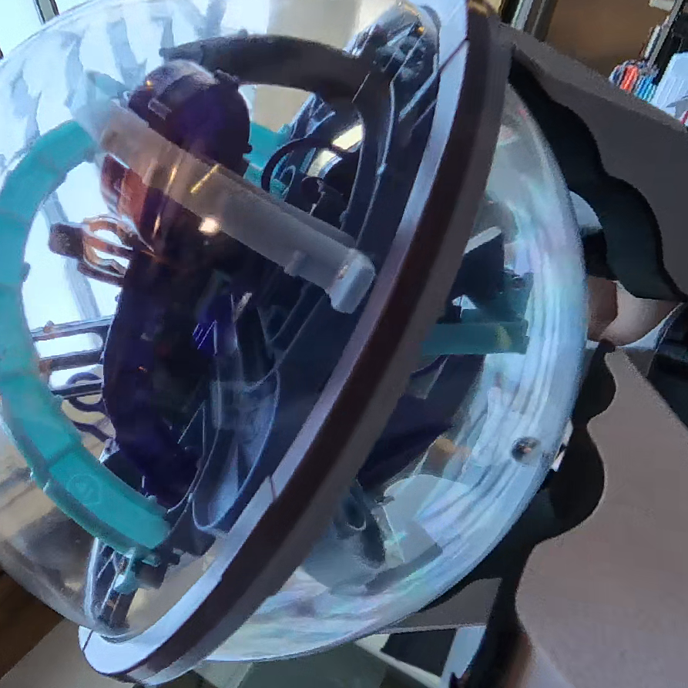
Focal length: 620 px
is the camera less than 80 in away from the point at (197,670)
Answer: no
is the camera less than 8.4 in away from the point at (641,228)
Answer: yes
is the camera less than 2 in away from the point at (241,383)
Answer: no
